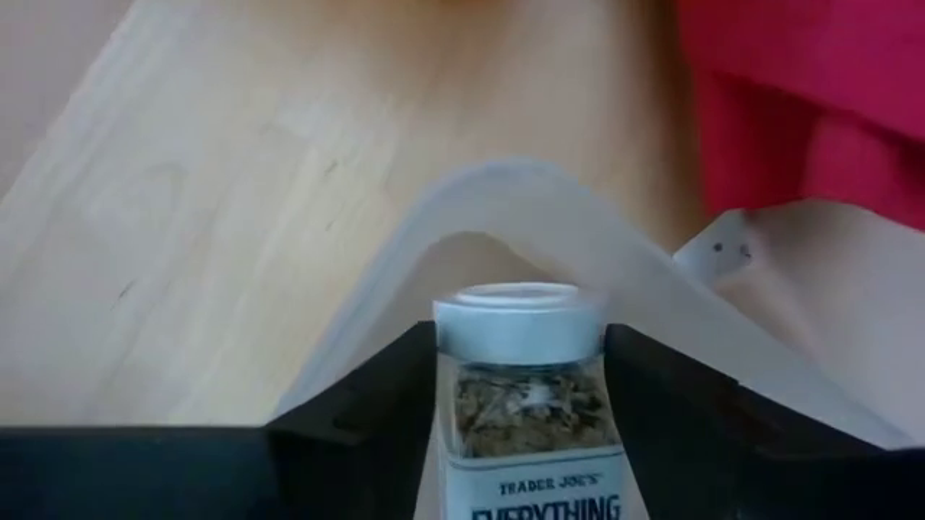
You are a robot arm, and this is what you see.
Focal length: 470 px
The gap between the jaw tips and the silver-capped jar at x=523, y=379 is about 0.6 in.
